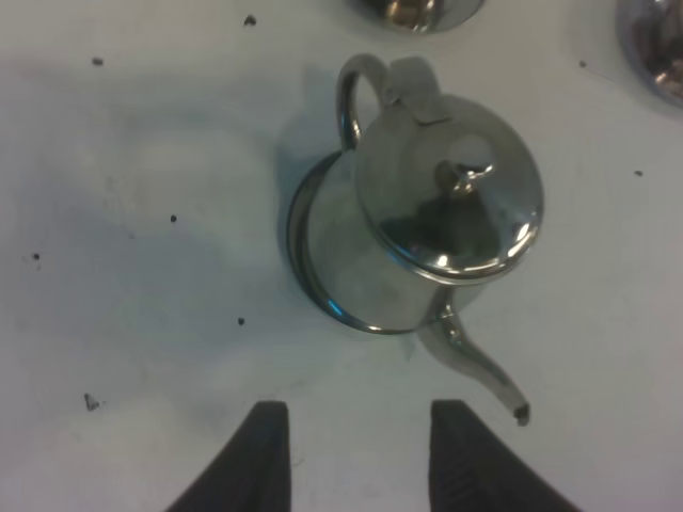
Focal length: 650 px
depth excess of pixel [618, 491] over pixel [133, 494] (m): 0.062
pixel [122, 189] camera range (m): 0.296
pixel [154, 142] camera depth (m): 0.306
